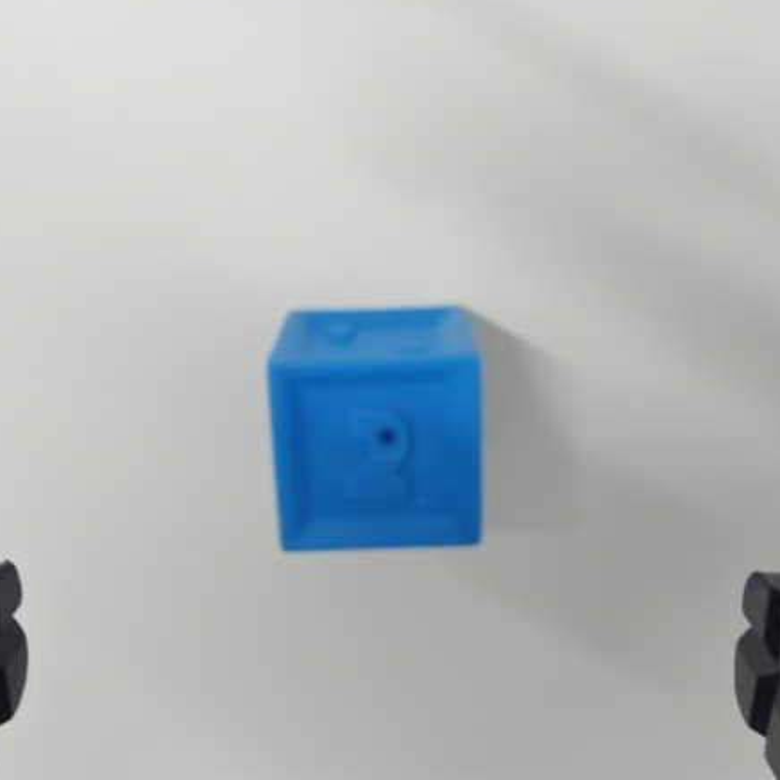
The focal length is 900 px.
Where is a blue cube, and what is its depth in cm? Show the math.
Location: (376, 387)
Edges: (272, 431), (479, 425)
Apparent size = sqrt((479 - 272)^2 + (431 - 425)^2) = 207 px
Physical size ≈ 5.2 cm
Depth = focal length * physical size / apparent size = 900 * 5.2 / 207 = 22.6 cm
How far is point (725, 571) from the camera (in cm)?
29.7
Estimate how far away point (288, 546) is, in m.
0.233
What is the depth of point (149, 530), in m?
0.293
